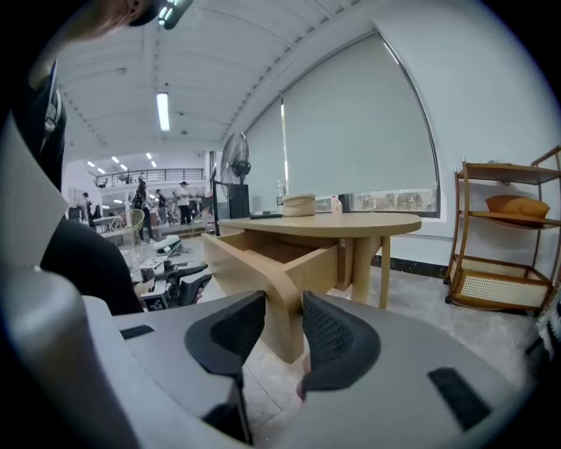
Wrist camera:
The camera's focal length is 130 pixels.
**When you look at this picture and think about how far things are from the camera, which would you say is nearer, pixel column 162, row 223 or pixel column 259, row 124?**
pixel column 259, row 124

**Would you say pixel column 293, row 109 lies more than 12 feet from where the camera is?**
no

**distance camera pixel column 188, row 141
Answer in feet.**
11.2 feet

